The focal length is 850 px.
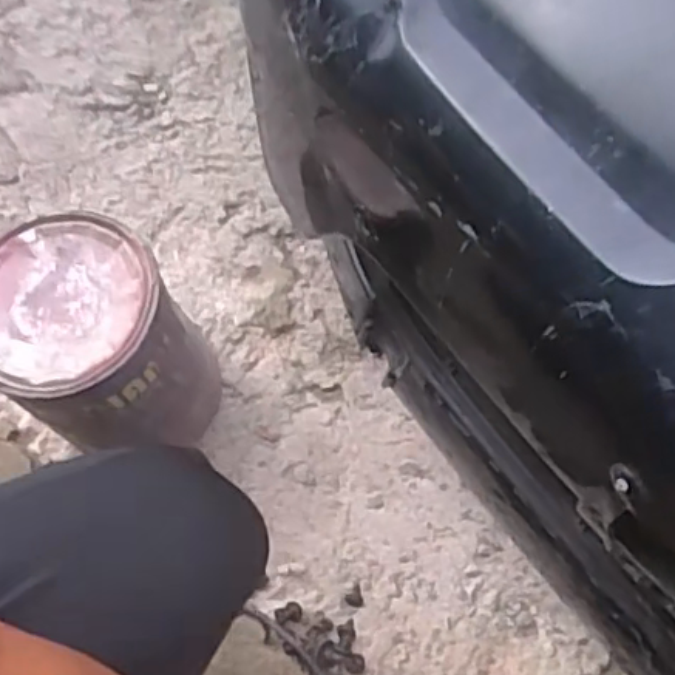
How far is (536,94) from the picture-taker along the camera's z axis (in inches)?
15.41

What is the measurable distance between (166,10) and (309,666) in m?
0.832

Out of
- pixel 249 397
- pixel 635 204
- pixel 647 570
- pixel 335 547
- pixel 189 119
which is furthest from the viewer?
pixel 189 119

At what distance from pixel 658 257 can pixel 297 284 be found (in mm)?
599

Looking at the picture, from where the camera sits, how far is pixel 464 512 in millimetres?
796

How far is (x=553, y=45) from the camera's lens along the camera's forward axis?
1.274 feet

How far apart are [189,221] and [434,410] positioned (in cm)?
45.2

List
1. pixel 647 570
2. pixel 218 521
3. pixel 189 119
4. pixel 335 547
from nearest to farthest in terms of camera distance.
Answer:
pixel 647 570 < pixel 218 521 < pixel 335 547 < pixel 189 119

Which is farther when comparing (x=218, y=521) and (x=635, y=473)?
(x=218, y=521)

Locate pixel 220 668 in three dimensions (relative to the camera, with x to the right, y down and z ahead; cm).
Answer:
(-10.4, 29.2, 74.6)

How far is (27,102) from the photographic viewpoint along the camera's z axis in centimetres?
108.2

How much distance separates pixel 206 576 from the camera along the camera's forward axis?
1.728ft

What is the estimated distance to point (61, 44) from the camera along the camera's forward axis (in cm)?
111.9

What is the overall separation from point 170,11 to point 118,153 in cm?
23.1

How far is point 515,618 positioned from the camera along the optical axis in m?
0.758

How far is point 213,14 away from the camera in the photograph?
1.142 metres

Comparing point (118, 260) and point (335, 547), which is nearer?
point (118, 260)

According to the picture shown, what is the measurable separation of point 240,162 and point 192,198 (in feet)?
0.226

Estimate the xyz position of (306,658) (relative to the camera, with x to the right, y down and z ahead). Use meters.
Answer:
(-0.028, 0.286, 0.748)

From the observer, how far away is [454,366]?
609 mm

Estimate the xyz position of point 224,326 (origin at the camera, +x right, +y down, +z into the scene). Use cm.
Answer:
(-11.7, -1.1, 90.5)

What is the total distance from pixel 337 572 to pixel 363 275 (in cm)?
29.1

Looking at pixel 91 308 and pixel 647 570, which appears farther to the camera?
pixel 91 308
